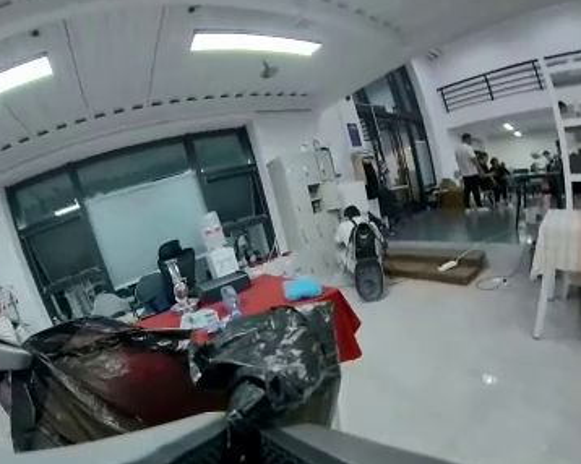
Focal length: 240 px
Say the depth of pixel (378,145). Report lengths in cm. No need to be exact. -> Estimated at 565 centimeters.
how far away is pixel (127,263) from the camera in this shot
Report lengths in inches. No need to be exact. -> Around 114 inches.
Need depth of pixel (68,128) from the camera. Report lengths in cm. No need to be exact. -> 230 centimeters from the camera.
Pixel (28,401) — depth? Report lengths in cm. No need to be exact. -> It's roughly 14 centimeters from the lens.
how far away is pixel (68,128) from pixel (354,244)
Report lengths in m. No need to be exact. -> Around 3.69 meters.
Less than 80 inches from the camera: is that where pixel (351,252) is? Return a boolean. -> False
